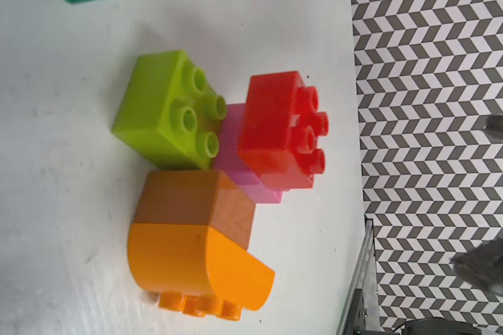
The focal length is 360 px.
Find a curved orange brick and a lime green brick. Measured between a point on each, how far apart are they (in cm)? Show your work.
Curved orange brick: at (187, 263), depth ≈ 12.6 cm
Lime green brick: at (173, 109), depth ≈ 12.7 cm
Offset across the image ≈ 5.0 cm
Depth offset = 12.7 − 12.6 = 0.1 cm
Distance = √(offset across the image² + depth offset²) = √(5.0² + 0.1²) = 5.0 cm
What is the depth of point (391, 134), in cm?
69.1
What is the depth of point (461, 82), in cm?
63.4
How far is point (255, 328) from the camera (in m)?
0.23
